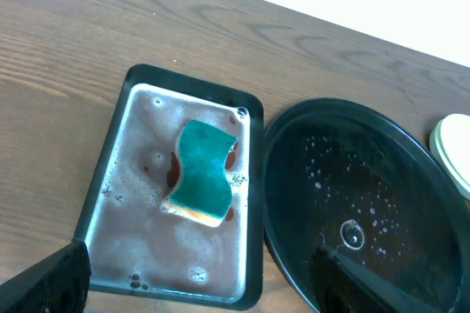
the pan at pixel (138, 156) offset from gripper (L/R)	left by 7 cm
the sponge range from camera	33 cm
the pan along-axis offset from fingertips	24 cm
